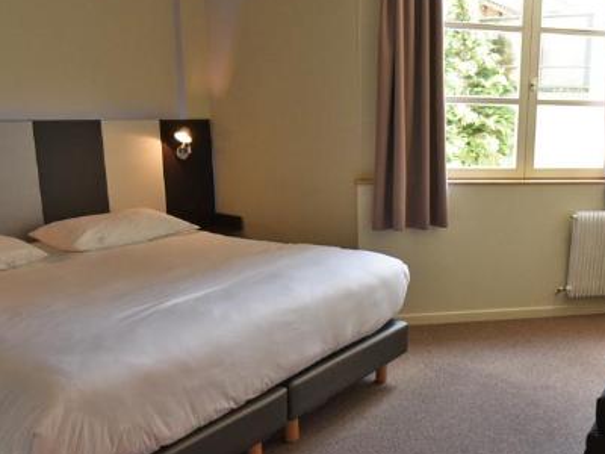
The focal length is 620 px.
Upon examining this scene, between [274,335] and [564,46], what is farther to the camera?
[564,46]

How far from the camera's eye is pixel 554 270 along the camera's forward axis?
4.00m

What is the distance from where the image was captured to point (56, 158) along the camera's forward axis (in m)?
3.92

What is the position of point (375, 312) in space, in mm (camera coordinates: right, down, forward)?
(388, 420, 2996)

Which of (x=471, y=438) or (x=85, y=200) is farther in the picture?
(x=85, y=200)

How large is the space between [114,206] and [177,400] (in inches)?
90.7

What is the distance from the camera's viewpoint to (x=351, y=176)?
13.1 feet

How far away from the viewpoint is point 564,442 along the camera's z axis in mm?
2516

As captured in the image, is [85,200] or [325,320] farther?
[85,200]

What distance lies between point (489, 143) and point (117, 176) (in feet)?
7.90

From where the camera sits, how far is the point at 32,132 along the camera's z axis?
3.82 metres

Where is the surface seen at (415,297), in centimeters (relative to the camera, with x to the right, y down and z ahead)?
(79, 47, 403)

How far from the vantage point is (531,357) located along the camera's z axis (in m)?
3.40

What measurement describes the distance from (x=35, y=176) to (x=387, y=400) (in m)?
2.34

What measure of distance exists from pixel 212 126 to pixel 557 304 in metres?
2.78

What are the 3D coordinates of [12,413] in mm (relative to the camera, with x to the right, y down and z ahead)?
(-780, 532, 1965)

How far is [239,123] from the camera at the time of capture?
4498 mm

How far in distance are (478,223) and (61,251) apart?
8.02 feet

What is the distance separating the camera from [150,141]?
4.37 m

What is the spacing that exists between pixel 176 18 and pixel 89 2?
1.96 ft

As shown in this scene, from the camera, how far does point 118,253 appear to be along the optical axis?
3567mm
